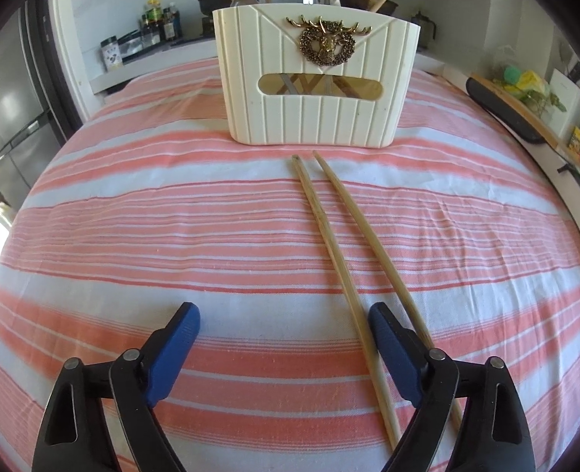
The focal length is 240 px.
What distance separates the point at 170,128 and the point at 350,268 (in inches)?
9.15

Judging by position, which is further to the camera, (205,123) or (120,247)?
(205,123)

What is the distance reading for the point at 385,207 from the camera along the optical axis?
15.4 cm

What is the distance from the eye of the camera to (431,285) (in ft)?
0.398

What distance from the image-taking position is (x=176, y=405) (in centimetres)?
8.2

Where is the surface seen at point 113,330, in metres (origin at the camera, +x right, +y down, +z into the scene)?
(-0.102, 0.054, 0.100)

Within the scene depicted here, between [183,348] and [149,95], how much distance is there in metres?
0.420

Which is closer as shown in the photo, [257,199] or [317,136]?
[257,199]

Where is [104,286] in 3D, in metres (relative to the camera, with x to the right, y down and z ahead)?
(-0.119, 0.032, 0.115)

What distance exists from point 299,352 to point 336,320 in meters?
0.024

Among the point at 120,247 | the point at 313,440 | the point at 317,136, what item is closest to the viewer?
the point at 313,440

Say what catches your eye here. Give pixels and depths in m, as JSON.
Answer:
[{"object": "cream utensil holder", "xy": [316, 77], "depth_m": 0.145}]

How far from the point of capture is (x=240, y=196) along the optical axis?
0.518 feet

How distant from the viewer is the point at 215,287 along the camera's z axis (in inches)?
4.72

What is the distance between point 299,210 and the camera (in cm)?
15.1

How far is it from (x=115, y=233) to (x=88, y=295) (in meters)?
0.051

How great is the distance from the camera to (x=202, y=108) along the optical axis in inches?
9.55

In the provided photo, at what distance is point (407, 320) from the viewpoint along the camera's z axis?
0.109 meters
